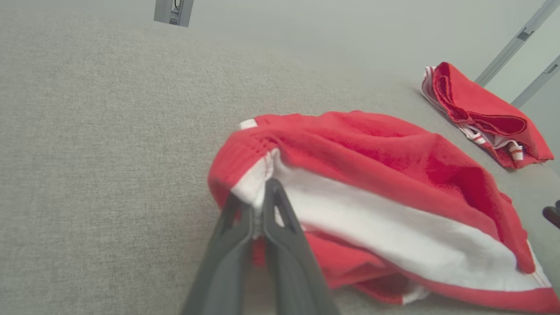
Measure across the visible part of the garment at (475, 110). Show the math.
Real size ≈ 22.1 cm
Endpoints: (425, 70), (540, 161)
Size in pixels = sqrt((540 - 425)^2 + (161 - 70)^2) = 147 px
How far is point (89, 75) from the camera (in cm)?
22.5
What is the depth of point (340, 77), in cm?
39.5
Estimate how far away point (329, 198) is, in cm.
12.4
